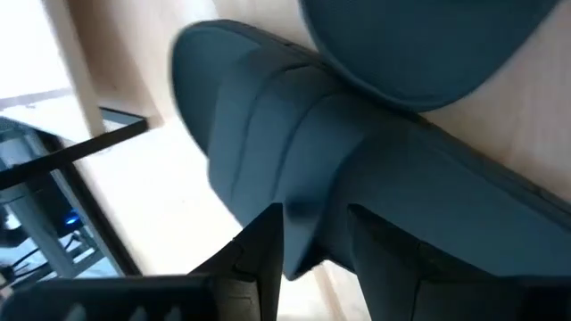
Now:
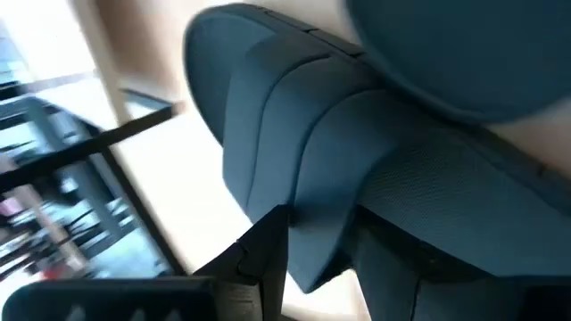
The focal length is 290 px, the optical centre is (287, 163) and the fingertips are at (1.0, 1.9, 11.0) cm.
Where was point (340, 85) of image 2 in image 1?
[317, 88]
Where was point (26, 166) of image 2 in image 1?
out of view
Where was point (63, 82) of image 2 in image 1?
[32, 100]
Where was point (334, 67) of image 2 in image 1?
[311, 73]
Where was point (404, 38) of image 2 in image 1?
[356, 46]
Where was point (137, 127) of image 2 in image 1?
[110, 139]
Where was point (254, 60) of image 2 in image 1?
[242, 68]
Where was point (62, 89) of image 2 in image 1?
[31, 107]
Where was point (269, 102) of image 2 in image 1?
[257, 105]
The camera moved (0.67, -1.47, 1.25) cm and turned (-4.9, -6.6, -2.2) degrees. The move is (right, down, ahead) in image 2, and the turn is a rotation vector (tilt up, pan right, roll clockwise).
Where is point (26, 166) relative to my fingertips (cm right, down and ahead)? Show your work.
Same point in image 1: out of view, so can't triangulate
Estimated depth ≈ 17.0 cm
Right of the camera ≈ -15.6 cm
Down from the camera ≈ 0.2 cm
From the fingertips = (right, down, depth) - fingertips = (-15.6, 0.2, 17.0) - (1.0, 1.9, 11.0) = (-16.6, -1.7, 6.0) cm
Between the fingers? no
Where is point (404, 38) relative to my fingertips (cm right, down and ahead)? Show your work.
Same point in image 1: (356, 46)
Lens distortion: small
Without the rotation = (356, 46) rotated by (4.9, 6.6, 2.2) degrees = (401, 15)
Disparity in y = 15 - 38 = -23 px
Pixels from centre = 15 - 163 = -148 px
Depth = (focal length × move down - pixels from centre × move ahead) / disparity = (290 × (-1.47) - (-148) × 1.25) / (-23) = (-426.3 - (-185)) / (-23) = -241.3 / (-23) = 10.5 cm
Right of the camera = (x - centre x) × depth / focal length = (404 - 287) × 10.5 / 290 = 4.2 cm
Down from the camera = (y - centre y) × depth / focal length = (38 - 163) × 10.5 / 290 = -4.5 cm
From the fingertips = (right, down, depth) - fingertips = (4.2, -4.5, 10.5) - (1.0, 1.9, 11.0) = (3.2, -6.4, -0.5) cm
Between the fingers? no
